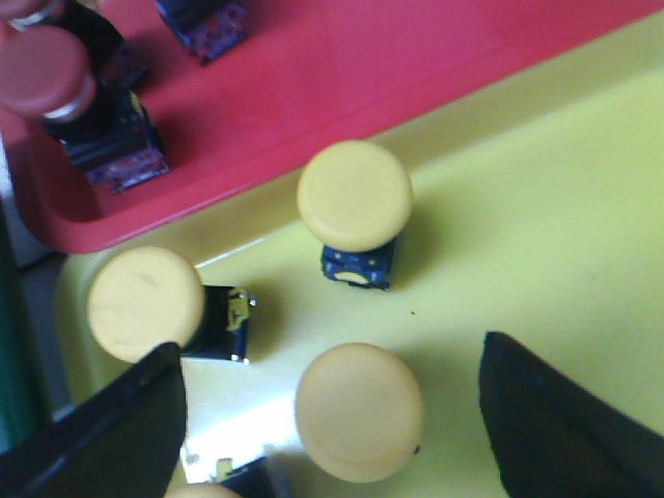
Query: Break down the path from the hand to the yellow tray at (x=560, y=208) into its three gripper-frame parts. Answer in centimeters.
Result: 10.3 centimetres right / 0.0 centimetres up / 12.9 centimetres forward
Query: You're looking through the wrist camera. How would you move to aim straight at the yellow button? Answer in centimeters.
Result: 0.6 centimetres right / 3.0 centimetres down
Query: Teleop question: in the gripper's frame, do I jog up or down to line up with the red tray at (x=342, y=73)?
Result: up
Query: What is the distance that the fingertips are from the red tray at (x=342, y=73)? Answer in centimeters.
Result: 19.4 centimetres
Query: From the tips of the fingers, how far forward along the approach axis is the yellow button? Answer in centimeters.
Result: 2.4 centimetres
